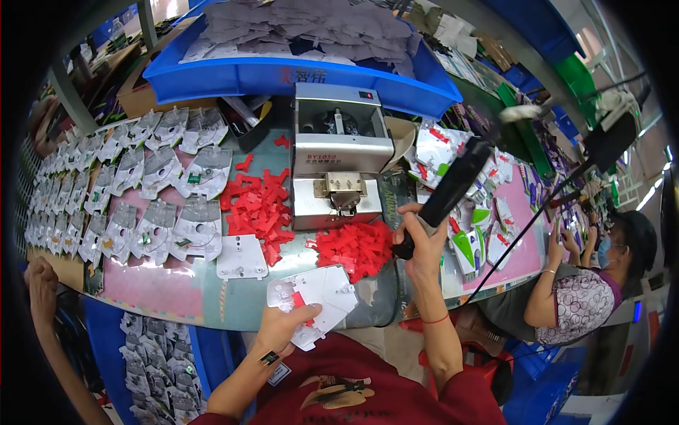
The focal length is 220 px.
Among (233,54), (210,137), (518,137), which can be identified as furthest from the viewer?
(518,137)

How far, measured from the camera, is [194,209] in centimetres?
29.5

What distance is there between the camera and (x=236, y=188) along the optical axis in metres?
0.324

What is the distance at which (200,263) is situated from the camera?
0.928ft

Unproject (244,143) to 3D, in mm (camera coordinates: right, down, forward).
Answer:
(-175, -132, 326)

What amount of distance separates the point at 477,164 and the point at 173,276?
0.461 m

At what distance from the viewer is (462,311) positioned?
2.192 feet

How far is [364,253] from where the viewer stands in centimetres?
33.2

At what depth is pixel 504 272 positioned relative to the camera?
43.9 cm

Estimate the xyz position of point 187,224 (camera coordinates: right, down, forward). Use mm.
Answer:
(-257, 7, 281)

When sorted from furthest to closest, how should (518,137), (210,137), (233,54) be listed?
(518,137) → (210,137) → (233,54)

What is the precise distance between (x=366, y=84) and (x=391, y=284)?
0.330 meters

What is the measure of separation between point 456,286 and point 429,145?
0.950ft

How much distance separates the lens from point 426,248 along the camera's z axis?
0.897 ft

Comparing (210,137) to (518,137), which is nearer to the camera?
(210,137)

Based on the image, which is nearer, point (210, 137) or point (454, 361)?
point (454, 361)

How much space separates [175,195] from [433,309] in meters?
0.467

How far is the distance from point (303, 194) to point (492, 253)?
443mm

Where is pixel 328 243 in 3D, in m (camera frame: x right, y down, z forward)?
(-0.028, 0.035, 0.329)

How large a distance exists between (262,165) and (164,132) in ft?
0.806

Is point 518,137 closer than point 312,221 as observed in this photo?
No

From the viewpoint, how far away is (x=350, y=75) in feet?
0.893

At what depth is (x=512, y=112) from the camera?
0.170m
